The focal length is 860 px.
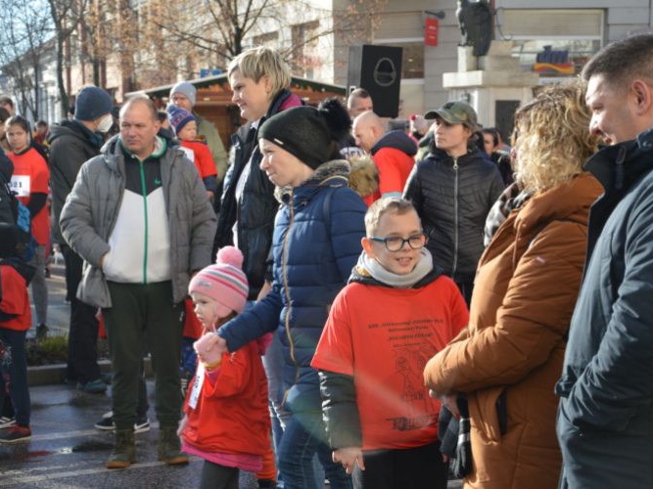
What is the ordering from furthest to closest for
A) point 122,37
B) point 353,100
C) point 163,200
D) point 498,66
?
point 122,37, point 498,66, point 353,100, point 163,200

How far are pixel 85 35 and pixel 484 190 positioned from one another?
30300 millimetres

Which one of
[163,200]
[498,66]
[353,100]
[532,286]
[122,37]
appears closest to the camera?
[532,286]

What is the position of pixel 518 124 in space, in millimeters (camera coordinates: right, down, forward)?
(655, -410, 2944)

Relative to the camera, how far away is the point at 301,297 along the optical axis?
12.4 ft

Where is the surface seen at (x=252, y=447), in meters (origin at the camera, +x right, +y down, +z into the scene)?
(-0.37, 1.00, 4.26)

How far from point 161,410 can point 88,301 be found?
2.79 ft

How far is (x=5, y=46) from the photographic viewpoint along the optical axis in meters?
28.2

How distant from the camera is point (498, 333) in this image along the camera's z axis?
277 centimetres

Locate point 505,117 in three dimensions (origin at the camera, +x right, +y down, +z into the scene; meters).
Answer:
(3.06, -2.16, 14.70)

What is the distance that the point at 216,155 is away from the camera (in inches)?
405

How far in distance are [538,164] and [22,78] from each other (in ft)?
98.9

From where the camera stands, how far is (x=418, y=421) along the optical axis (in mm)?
3384

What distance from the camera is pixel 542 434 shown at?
2.78 m

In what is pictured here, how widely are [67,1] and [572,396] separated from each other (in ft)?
79.8

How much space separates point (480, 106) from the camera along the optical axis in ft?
49.2

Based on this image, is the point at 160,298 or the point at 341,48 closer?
the point at 160,298

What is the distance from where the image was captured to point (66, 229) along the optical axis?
18.6 feet

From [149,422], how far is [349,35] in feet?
67.8

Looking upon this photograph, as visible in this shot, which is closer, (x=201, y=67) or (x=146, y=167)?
(x=146, y=167)

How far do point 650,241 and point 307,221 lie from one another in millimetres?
1941

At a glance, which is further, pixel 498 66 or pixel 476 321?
pixel 498 66

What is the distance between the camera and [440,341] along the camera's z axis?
3.45 m
